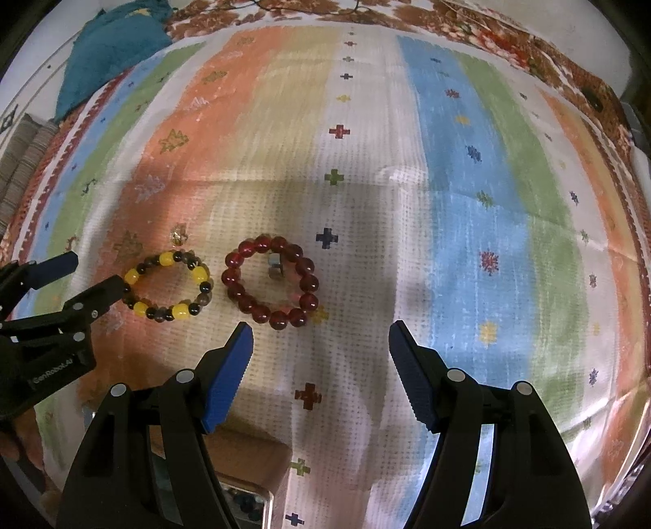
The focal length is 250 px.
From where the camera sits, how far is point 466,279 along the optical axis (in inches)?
6.74

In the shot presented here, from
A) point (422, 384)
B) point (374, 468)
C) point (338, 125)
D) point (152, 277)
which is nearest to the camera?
point (422, 384)

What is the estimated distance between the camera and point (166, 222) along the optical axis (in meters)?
0.19

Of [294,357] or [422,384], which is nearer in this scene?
[422,384]

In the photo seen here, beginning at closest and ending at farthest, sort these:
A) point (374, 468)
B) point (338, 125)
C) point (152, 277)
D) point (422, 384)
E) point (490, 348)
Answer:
point (422, 384), point (374, 468), point (490, 348), point (152, 277), point (338, 125)

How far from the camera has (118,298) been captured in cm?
12.5

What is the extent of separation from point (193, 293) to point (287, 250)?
0.08m

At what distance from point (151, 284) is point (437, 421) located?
0.22 meters

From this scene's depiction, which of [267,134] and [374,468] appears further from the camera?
[267,134]

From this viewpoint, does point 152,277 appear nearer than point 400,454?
No

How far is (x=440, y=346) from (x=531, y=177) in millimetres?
230

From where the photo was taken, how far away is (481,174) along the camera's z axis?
0.20 meters

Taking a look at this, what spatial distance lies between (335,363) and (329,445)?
6.0cm

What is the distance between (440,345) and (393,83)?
29.7 cm

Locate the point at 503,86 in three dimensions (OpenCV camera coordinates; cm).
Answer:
(31.2, -31.4, 26.6)

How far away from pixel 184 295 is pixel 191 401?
0.13 meters

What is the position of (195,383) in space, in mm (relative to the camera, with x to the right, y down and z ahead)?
(-43, 40, 70)

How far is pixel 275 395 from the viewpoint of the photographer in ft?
0.50

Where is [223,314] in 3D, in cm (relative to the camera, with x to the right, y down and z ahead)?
(-7.4, 3.5, 17.0)

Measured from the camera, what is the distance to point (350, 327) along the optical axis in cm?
16.4

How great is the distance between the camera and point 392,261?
176 mm

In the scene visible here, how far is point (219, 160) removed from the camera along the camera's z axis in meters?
0.21

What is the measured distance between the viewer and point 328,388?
152 mm
